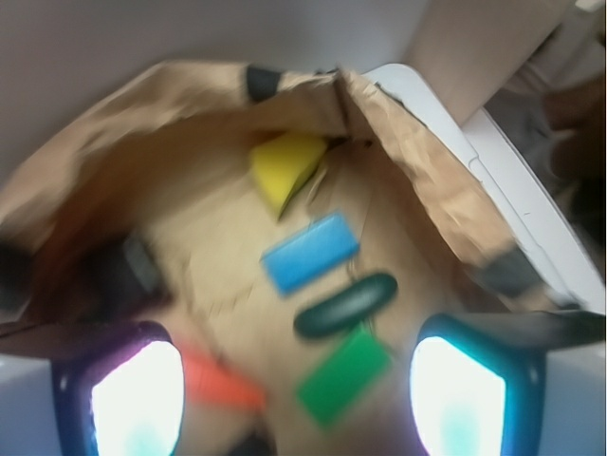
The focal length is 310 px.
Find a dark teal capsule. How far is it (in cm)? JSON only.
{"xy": [345, 304], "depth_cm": 18.4}
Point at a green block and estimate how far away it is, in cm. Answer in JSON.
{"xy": [343, 376], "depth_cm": 17.8}
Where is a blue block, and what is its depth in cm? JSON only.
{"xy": [311, 252], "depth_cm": 19.6}
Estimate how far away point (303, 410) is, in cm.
17.8
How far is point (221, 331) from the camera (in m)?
0.190
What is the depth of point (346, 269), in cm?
20.3
